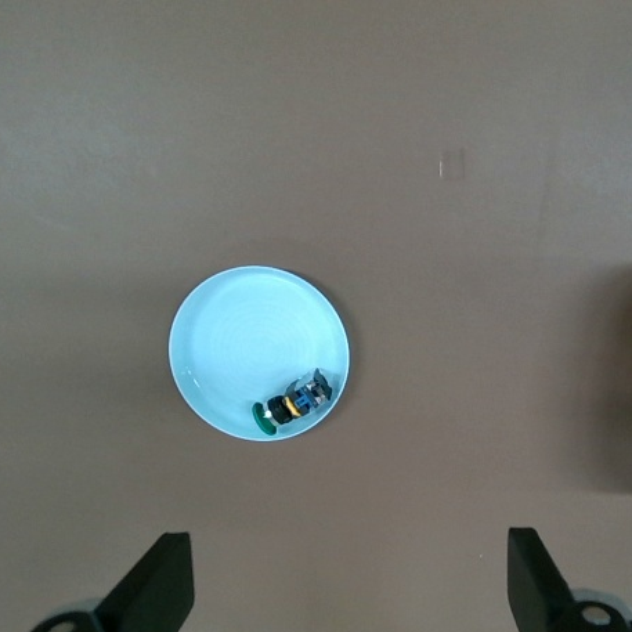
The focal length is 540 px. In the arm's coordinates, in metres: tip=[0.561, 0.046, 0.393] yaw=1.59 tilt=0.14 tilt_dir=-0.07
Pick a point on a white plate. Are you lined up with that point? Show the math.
White plate: at (255, 328)
Spot straight below the gripper: (382, 311)
Gap right in the picture ~ -0.132 m
Gap up in the picture ~ -0.015 m
Picture right, in the arm's axes = (cos(yaw), sin(yaw)) = (cos(1.59), sin(1.59)) = (-0.019, 1.000)
Picture up, in the arm's axes = (-sin(yaw), cos(yaw)) = (-1.000, -0.019)
Move = gap right * picture right + gap up * picture up = -0.132 * (-0.019, 1.000) + (-0.015) * (-1.000, -0.019) = (0.018, -0.132) m
Target = tip + move = (0.561, 0.046) + (0.018, -0.132) = (0.579, -0.086) m
Length of the move = sqrt(0.018**2 + (-0.132)**2) = 0.133 m
Lined up (within 0.02 m)? 0.133 >= 0.02, so no
